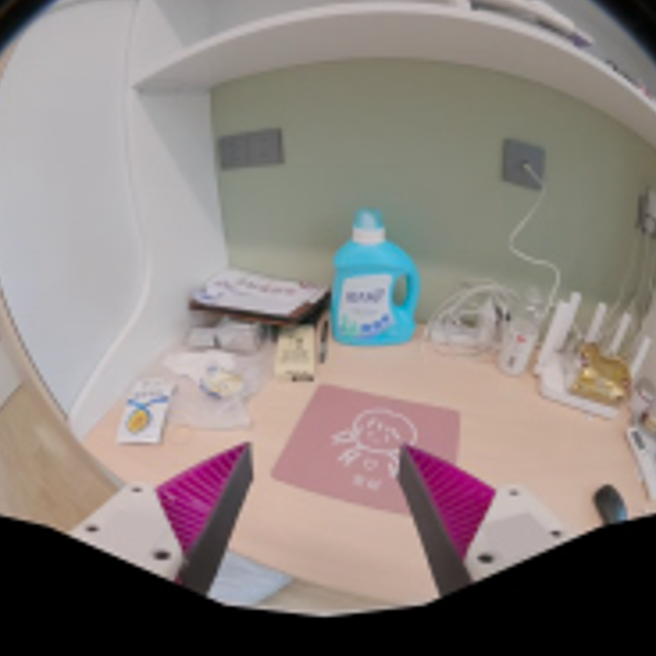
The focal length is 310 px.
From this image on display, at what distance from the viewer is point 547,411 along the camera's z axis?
1.551ft

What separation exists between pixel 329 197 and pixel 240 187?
231mm

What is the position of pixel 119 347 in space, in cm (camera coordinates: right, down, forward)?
(-41.7, 3.7, 52.2)

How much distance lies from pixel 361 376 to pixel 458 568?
0.528 meters

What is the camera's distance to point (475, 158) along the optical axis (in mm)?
494

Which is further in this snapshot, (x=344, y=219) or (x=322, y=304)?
(x=322, y=304)

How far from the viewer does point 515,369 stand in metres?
0.546

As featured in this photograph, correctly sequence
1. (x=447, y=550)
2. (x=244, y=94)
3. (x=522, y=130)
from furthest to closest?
(x=244, y=94), (x=522, y=130), (x=447, y=550)

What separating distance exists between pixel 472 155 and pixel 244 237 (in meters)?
0.578

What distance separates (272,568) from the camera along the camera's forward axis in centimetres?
29.5

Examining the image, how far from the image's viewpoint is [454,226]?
584mm

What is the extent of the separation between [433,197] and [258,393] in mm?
513

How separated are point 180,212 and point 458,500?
0.718m

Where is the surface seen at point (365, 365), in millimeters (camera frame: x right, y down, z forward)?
(74, 74, 615)

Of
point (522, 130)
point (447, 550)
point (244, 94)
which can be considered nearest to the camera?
point (447, 550)

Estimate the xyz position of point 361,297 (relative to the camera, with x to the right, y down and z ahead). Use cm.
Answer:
(6.5, -5.9, 60.0)

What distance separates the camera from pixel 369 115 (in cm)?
51.7

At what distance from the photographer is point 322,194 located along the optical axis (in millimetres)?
644

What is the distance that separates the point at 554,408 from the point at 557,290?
0.877ft

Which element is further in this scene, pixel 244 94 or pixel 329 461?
pixel 244 94

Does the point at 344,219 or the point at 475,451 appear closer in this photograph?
the point at 475,451

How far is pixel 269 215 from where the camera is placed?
0.713 metres

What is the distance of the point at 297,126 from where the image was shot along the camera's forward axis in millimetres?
571
